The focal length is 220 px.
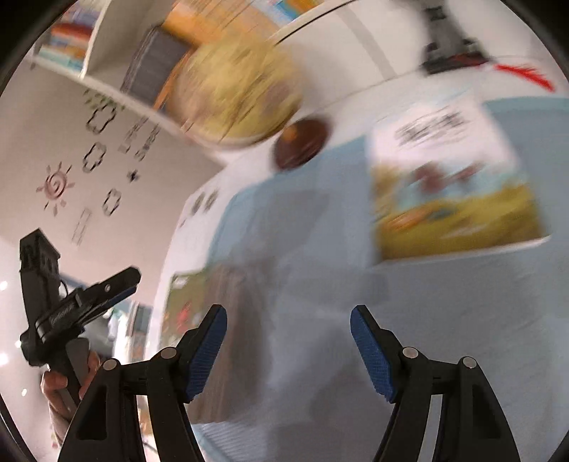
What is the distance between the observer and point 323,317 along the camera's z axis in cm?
20.9

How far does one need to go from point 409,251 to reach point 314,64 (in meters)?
0.370

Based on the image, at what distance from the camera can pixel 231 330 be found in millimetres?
278

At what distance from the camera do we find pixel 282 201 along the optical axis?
0.331 metres

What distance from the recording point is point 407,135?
0.689ft

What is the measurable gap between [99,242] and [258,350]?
4.973 feet

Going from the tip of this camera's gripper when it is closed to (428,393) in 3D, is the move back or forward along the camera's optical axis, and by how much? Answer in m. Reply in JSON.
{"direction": "back", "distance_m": 0.081}

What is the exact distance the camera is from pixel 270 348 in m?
0.237

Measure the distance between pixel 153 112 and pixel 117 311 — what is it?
1787mm

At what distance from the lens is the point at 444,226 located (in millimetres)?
154

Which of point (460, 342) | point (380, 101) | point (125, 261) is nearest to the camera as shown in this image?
point (460, 342)

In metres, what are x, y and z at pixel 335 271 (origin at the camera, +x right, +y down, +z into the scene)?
(0.051, 0.022, 0.220)

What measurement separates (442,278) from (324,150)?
10.38 inches

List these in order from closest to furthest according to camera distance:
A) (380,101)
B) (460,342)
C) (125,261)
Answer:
(460,342) < (380,101) < (125,261)

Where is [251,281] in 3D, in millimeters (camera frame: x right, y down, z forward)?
(-49, 45, 306)

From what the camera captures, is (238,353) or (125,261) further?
(125,261)

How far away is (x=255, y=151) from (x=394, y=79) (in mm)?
380

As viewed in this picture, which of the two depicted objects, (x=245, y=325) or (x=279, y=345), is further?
(x=245, y=325)

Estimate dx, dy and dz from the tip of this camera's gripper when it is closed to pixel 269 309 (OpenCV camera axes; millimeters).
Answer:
(-22, 36, 134)

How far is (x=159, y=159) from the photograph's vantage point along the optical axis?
1.469 m

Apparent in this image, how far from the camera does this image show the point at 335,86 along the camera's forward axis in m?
0.333

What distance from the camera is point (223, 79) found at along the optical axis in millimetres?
192

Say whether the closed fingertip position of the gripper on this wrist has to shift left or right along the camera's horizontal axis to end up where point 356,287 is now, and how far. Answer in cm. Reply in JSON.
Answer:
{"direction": "right", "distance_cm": 6.5}

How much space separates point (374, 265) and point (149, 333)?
74.7 centimetres

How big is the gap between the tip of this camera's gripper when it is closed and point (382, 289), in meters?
0.098

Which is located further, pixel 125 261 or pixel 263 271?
pixel 125 261

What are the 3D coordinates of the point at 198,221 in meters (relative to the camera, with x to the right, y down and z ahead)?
(-0.255, -0.083, 0.600)
